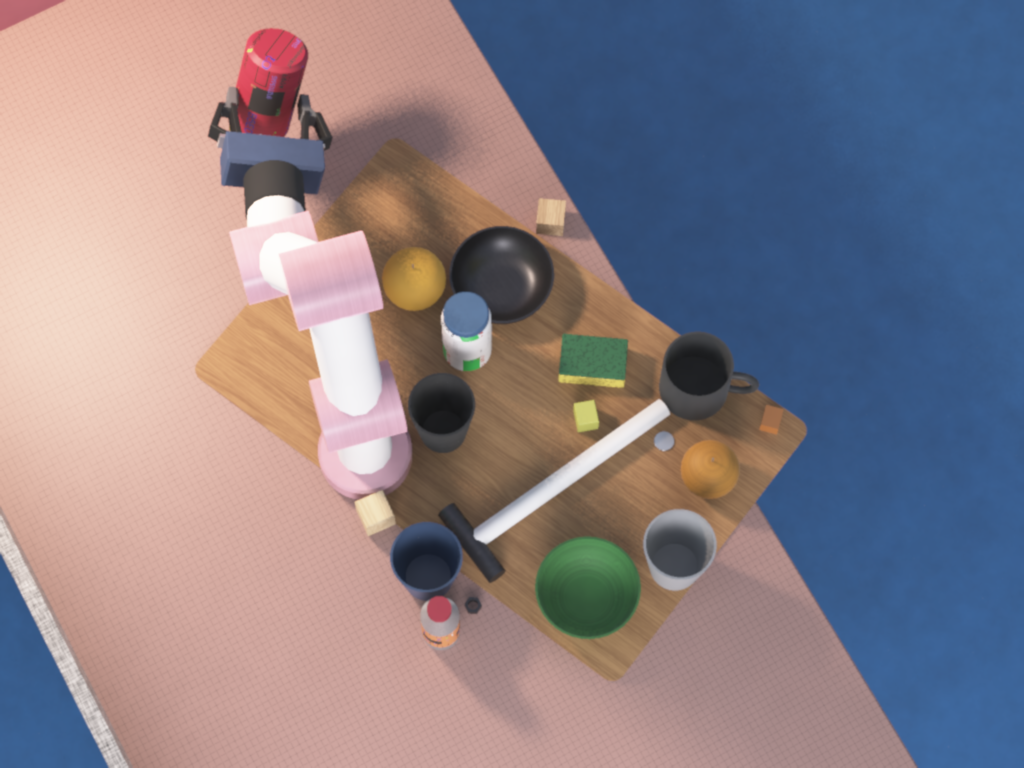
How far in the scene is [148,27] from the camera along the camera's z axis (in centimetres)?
348.7

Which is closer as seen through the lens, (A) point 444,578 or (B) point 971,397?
(A) point 444,578

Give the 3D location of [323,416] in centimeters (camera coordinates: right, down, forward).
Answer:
(-22.6, 3.9, 304.3)

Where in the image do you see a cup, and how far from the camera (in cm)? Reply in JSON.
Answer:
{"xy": [679, 548], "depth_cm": 323.5}

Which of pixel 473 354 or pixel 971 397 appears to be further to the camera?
pixel 971 397

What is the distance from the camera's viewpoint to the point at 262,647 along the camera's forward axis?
3195 mm

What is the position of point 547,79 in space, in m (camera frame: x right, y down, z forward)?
(0.061, -0.522, 4.351)

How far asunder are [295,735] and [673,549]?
532 mm

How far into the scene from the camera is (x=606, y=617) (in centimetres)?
320.2

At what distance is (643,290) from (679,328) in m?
0.089

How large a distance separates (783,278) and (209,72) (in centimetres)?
118.1

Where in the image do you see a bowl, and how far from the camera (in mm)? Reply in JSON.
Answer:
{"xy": [588, 587], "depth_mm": 3217}

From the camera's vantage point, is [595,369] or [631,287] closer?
[595,369]

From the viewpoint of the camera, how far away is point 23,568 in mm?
3070

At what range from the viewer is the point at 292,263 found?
9.368 feet

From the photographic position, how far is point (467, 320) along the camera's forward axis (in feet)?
10.491

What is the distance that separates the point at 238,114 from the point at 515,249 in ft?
1.335

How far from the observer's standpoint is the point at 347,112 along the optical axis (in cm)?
344.5

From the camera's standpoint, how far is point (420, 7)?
350.0 cm
